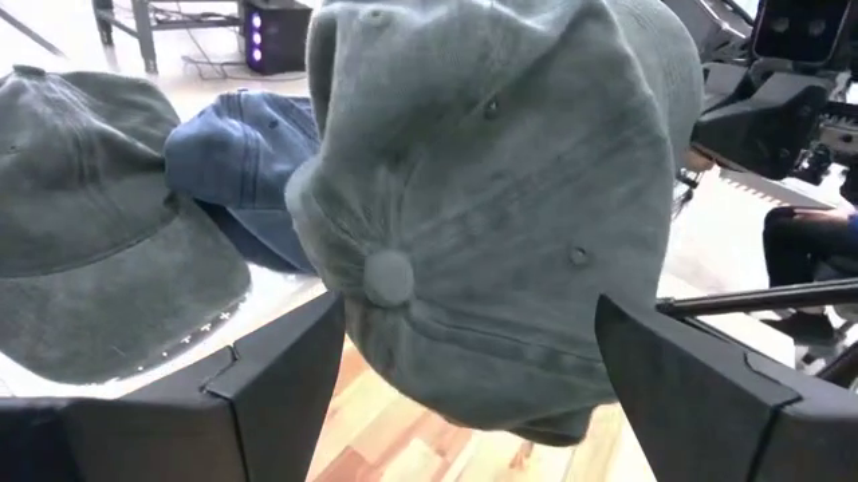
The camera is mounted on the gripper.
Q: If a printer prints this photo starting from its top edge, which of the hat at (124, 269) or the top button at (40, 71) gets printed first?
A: the top button
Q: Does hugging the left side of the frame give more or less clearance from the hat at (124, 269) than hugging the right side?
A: less
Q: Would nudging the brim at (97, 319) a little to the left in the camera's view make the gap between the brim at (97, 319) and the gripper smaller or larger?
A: larger
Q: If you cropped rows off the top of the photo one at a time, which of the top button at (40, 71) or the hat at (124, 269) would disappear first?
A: the top button
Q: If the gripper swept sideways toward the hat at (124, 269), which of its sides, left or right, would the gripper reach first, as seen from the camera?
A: right
